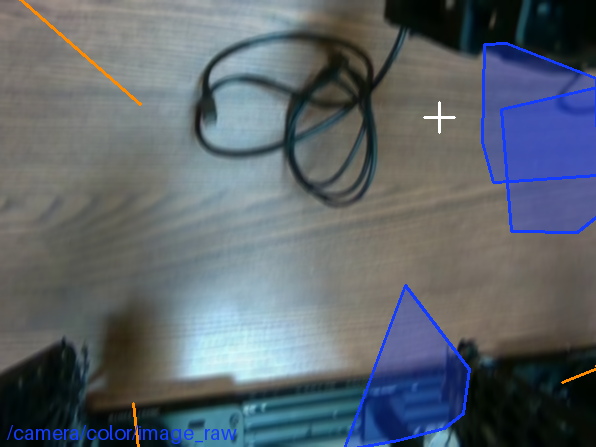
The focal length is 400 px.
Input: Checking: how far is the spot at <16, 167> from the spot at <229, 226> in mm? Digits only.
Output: 186
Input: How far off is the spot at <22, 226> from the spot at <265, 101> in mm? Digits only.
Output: 238
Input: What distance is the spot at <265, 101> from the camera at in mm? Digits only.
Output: 367
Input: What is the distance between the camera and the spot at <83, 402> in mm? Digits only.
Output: 364
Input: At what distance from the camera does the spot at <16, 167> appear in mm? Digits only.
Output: 319
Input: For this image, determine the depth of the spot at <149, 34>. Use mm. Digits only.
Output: 331
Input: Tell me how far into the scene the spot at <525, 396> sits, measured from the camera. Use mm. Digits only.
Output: 74
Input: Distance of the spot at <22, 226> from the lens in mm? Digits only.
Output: 327
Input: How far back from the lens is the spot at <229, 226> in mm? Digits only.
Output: 377
